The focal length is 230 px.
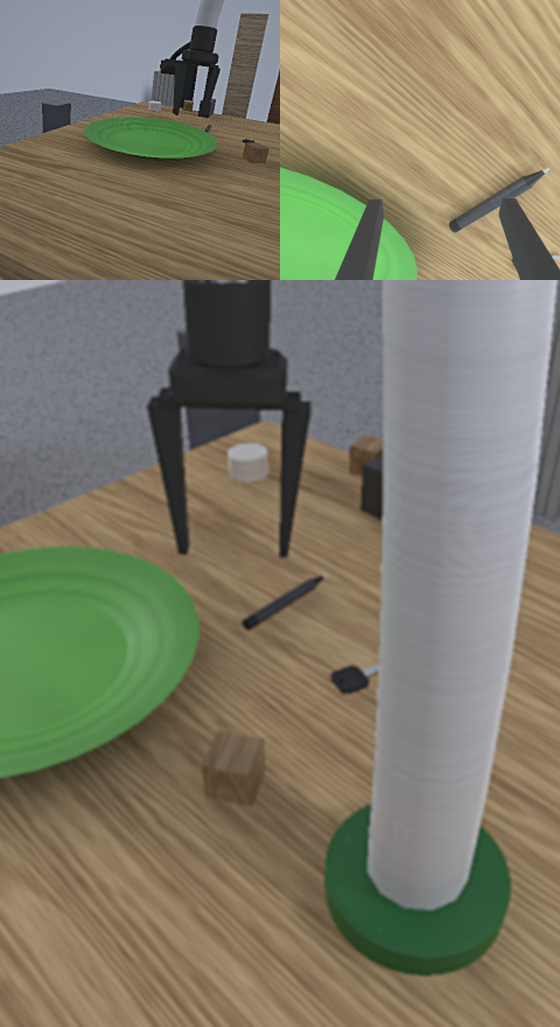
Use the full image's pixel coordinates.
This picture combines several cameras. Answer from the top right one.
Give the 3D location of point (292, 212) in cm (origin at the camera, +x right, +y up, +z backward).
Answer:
(-10.4, -5.9, -18.7)

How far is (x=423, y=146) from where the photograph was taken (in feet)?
0.486

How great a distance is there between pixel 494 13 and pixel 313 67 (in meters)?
0.096

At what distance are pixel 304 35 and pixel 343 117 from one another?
48mm

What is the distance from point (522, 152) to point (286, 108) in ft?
0.494

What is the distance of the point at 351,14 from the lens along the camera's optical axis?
0.108 metres

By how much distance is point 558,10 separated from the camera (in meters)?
0.102

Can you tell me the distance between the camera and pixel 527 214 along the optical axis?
17.9cm

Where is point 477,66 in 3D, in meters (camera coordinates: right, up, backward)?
(0.030, 0.039, -0.118)

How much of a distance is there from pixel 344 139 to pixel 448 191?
83 millimetres

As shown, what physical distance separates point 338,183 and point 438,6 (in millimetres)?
135

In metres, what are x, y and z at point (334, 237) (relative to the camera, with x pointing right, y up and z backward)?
(-0.076, -0.087, -0.203)

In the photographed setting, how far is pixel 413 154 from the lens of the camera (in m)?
0.152

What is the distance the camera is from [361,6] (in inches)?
4.19

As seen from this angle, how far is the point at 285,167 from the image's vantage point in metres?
0.165

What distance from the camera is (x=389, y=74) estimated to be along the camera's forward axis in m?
0.123

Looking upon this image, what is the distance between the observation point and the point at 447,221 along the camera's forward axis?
7.43 inches
